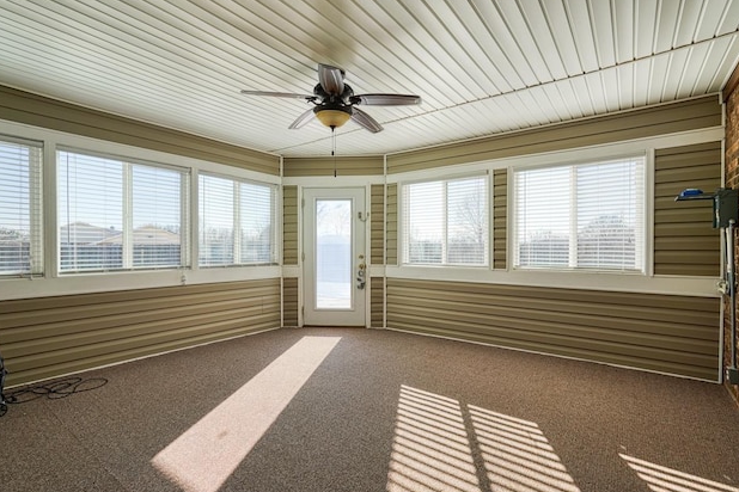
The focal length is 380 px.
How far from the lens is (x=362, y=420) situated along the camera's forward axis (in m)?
2.69

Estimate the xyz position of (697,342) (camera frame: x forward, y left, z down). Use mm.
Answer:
(3523, -3060, 898)

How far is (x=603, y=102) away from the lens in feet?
12.0

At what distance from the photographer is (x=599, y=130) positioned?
4.02 meters

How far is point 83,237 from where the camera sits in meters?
3.78

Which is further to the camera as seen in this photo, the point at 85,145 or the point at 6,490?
the point at 85,145

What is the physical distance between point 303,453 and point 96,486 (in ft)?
3.50

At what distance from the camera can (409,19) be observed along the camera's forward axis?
242cm

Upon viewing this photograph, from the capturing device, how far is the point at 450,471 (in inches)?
83.3

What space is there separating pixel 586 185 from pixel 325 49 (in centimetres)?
312

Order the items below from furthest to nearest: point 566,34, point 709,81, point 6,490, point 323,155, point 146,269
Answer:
1. point 323,155
2. point 146,269
3. point 709,81
4. point 566,34
5. point 6,490

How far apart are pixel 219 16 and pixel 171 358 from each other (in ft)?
11.4

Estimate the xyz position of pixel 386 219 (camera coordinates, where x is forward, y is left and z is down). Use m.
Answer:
(5.63, -0.26, -0.40)

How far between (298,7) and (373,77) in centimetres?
98

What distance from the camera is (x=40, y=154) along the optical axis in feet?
11.4

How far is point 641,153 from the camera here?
3.79 m

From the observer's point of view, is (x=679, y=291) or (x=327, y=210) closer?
(x=679, y=291)

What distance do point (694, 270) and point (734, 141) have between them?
1169mm

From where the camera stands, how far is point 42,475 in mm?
2033

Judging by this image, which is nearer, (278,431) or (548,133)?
(278,431)

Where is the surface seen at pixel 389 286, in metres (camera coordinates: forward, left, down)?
(5.62, -0.29, 0.60)

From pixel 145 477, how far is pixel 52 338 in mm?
2360

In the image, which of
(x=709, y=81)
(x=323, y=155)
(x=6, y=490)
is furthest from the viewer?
(x=323, y=155)
